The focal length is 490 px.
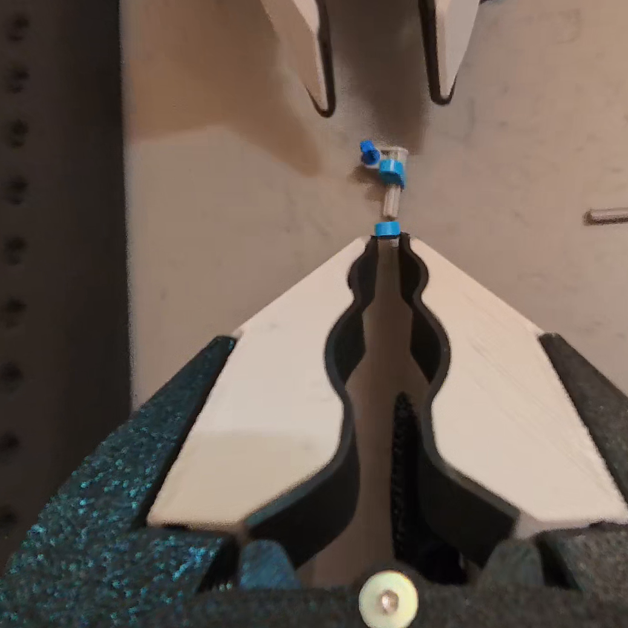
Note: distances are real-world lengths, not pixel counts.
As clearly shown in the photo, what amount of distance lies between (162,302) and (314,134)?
0.081m

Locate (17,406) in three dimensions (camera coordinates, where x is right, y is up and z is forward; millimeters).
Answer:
(-90, -28, 173)

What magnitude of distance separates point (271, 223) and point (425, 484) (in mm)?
119

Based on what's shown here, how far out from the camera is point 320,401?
82mm

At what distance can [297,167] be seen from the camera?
0.174 m

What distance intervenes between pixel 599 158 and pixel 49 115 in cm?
18.8

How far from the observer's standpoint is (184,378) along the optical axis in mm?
91

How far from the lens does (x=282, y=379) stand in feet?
0.288

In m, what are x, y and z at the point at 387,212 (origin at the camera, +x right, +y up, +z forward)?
(0.025, 0.033, 0.155)

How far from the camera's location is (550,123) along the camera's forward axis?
0.145 meters

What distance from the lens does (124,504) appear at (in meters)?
0.072

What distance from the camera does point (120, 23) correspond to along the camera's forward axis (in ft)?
0.685

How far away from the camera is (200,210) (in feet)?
0.606

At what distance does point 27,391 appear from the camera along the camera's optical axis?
0.172m

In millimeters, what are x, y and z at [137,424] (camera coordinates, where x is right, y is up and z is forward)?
(-27, -17, 83)

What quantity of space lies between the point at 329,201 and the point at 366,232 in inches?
0.70

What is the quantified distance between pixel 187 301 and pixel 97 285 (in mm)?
30
